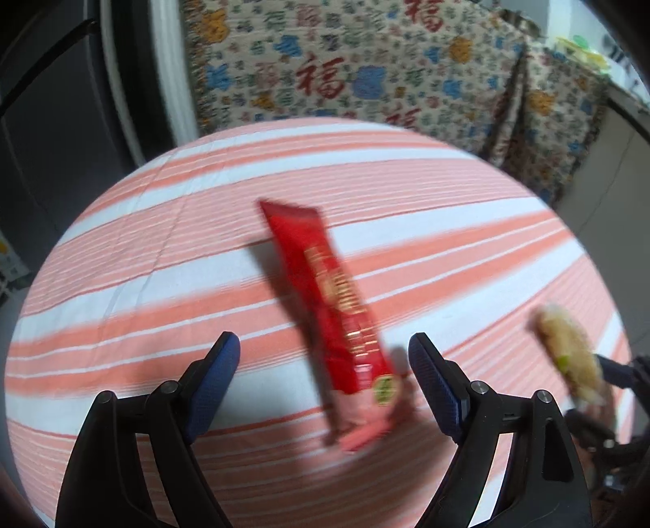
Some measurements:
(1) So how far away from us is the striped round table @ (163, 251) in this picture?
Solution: around 13.9 centimetres
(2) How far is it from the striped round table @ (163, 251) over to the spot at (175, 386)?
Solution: around 10.2 centimetres
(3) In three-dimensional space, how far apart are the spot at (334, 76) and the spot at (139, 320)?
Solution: around 53.5 centimetres
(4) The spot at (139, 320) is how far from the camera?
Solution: around 10.9 centimetres
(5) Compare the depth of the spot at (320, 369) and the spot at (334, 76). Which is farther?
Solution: the spot at (334, 76)
